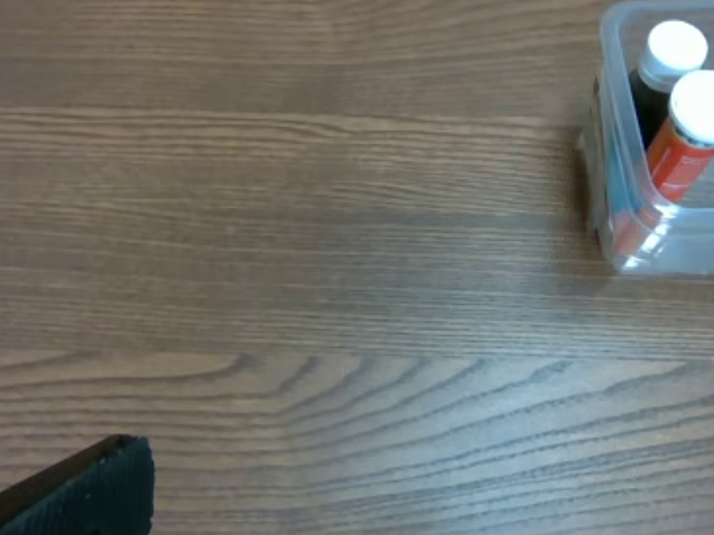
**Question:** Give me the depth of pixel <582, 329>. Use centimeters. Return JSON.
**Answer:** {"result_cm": 35.1}

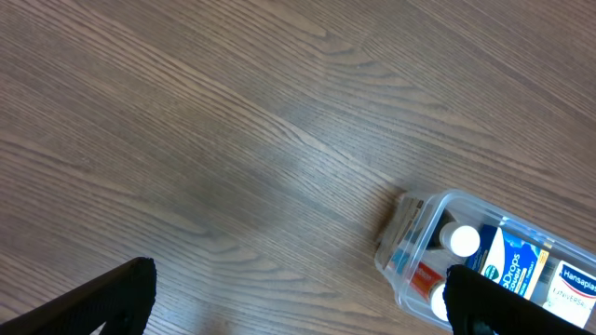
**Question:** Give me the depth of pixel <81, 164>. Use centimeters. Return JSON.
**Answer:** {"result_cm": 34.0}

